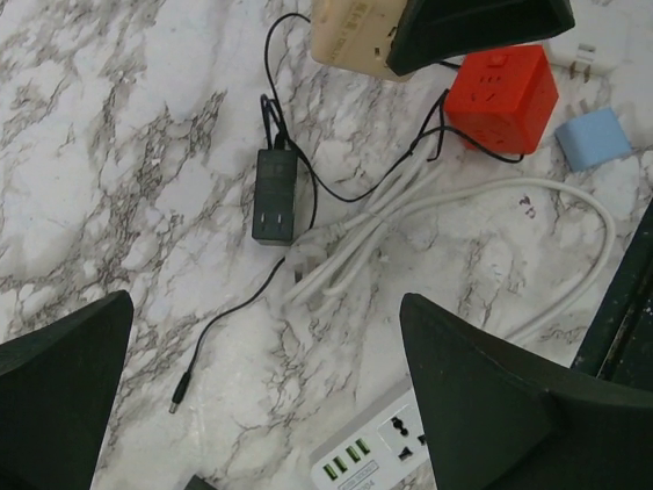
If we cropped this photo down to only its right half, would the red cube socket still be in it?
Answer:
yes
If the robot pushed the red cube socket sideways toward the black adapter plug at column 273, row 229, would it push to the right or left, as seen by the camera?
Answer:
left
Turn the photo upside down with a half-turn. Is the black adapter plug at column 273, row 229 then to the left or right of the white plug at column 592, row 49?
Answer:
right
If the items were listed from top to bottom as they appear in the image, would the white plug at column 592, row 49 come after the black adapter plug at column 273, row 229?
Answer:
no
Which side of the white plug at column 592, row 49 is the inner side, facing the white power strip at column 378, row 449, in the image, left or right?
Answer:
left
